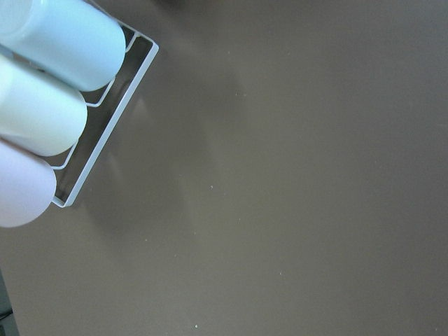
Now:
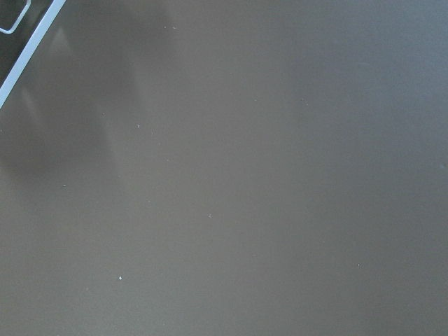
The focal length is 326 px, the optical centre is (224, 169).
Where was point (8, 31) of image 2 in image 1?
[95, 104]
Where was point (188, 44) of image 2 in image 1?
[257, 109]
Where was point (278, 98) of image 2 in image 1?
[347, 160]
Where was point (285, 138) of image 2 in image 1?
[354, 200]
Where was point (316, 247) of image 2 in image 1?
[386, 308]
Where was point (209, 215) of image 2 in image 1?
[278, 272]
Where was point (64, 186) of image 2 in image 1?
[145, 240]
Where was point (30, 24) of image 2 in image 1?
[114, 96]
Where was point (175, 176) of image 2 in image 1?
[245, 234]
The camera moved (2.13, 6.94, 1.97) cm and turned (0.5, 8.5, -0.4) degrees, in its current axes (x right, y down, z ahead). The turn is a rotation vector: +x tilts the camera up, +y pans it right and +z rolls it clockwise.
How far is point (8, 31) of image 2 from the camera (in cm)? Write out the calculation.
In image 1: (95, 104)
Lens distortion: small
Without the rotation = (95, 104) rotated by (-0.5, -8.5, 0.4) degrees = (36, 101)
Disparity in y = 101 − 31 = 70 px
Pixels from centre = 101 − 169 = -68 px
Depth = (focal length × move down − pixels from centre × move ahead) / disparity = (326 × 6.94 − (-68) × 1.97) / 70 = (2262.44 − (-133.96)) / 70 = 2396.4 / 70 = 34.2 cm
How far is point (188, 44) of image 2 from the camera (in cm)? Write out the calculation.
In image 1: (257, 109)
Lens distortion: small
Without the rotation = (257, 109) rotated by (-0.5, -8.5, 0.4) degrees = (209, 112)
Disparity in y = 112 − 44 = 68 px
Pixels from centre = 112 − 169 = -57 px
Depth = (focal length × move down − pixels from centre × move ahead) / disparity = (326 × 6.94 − (-57) × 1.97) / 68 = (2262.44 − (-112.29)) / 68 = 2374.73 / 68 = 34.9 cm
